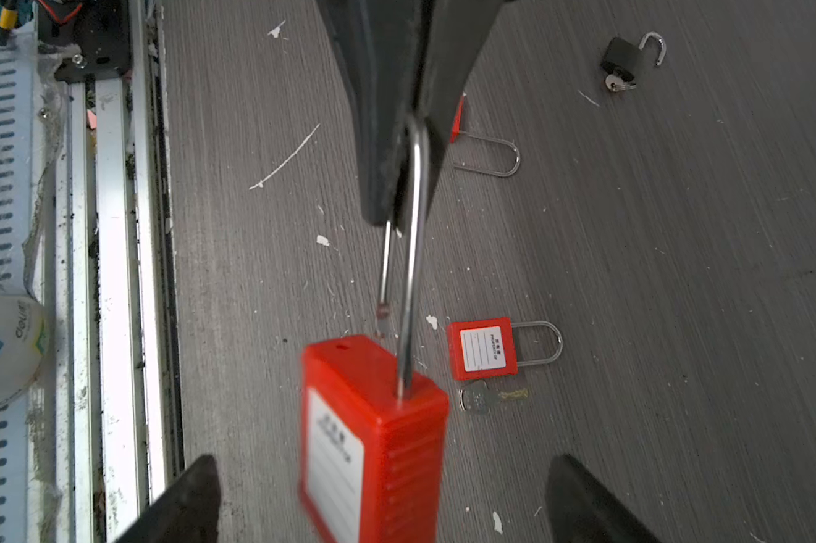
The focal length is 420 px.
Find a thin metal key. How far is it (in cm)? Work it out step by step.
Position in the image: (478, 397)
Endpoints: (460, 396), (528, 396)
Size in the image = 528 − 460 = 68 px
Physical size ≈ 5.2 cm
Depth = focal length × physical size ÷ size in the image = 420 × 5.2 ÷ 68 = 32.1 cm
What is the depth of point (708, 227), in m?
0.359
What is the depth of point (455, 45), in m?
0.089
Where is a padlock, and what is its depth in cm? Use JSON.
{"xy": [375, 410], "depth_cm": 8.5}
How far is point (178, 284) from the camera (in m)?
0.320
